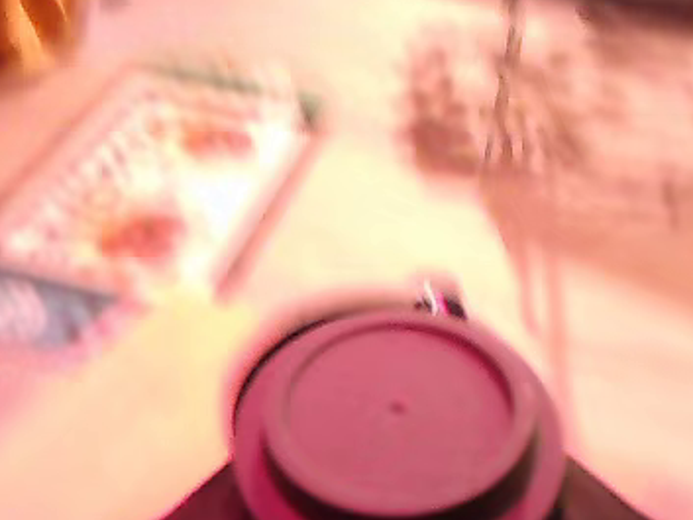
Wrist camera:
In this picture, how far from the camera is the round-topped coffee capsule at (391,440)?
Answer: 0.3 feet
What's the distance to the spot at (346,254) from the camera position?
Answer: 5.0 feet
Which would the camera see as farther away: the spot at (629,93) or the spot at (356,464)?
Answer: the spot at (629,93)
